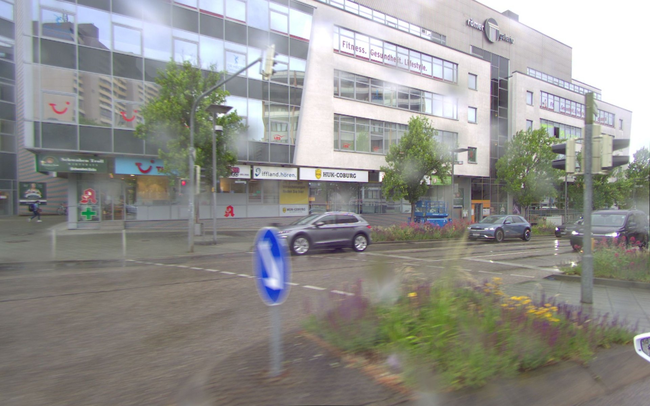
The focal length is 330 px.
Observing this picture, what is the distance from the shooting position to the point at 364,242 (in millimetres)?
13955

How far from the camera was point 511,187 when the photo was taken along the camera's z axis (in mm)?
35366

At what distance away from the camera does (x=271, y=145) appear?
24.4m

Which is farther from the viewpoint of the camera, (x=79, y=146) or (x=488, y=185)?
(x=488, y=185)

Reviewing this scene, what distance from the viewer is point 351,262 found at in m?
10.3

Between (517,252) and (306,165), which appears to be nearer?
(517,252)

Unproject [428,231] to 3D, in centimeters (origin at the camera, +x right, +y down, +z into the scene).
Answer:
(622, 154, 2054)

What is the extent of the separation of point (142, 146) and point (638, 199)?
68.6 metres

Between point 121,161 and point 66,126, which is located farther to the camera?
point 121,161

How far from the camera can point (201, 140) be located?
1767 cm

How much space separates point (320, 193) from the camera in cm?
2923

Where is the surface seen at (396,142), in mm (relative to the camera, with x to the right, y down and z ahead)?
(5805, -5067, 28119)

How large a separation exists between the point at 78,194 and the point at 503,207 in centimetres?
4421

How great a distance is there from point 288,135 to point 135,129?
34.4ft

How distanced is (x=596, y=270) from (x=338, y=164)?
21.5 m

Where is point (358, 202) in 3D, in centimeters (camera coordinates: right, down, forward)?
(286, -31, 3102)

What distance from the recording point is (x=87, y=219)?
20.5m

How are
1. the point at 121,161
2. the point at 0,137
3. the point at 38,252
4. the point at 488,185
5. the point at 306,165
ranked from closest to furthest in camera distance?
the point at 38,252 → the point at 121,161 → the point at 306,165 → the point at 0,137 → the point at 488,185

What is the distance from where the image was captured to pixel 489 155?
1631 inches

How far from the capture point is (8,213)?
29591 mm

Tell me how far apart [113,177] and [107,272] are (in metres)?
5.72

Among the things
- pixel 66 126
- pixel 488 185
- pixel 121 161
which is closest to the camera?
pixel 66 126

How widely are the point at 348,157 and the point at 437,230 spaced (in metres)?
10.7
